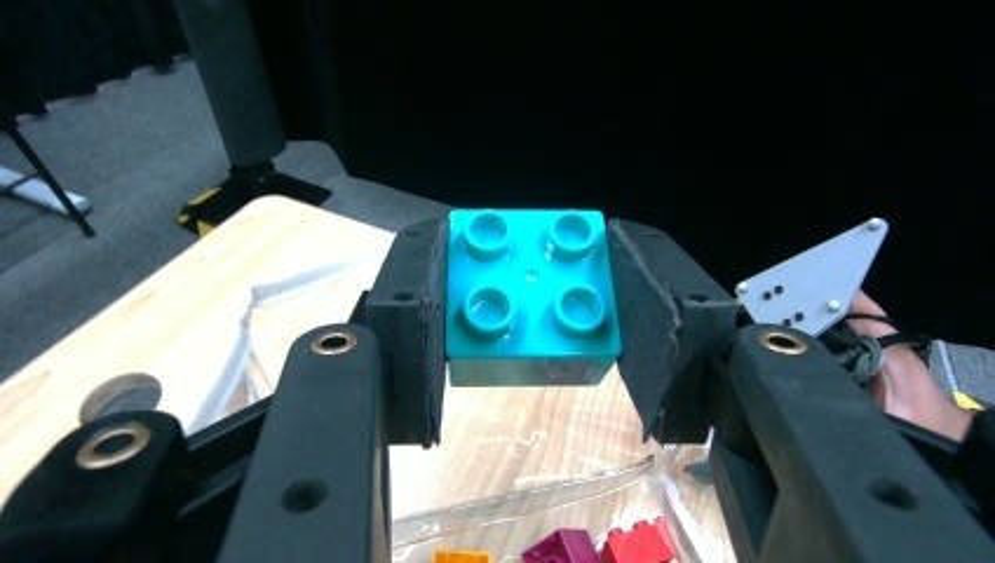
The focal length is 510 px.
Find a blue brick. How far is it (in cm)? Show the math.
Position in the image: (529, 301)
Opposite edges: (533, 212), (533, 383)
Apparent span = 383 − 212 = 171 px
Actual span ≈ 4.1 cm
Distance = focal length × actual span ÷ apparent span = 510 × 4.1 ÷ 171 = 12.2 cm
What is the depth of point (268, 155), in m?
1.470
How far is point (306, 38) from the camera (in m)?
1.276
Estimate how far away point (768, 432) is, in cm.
6.4
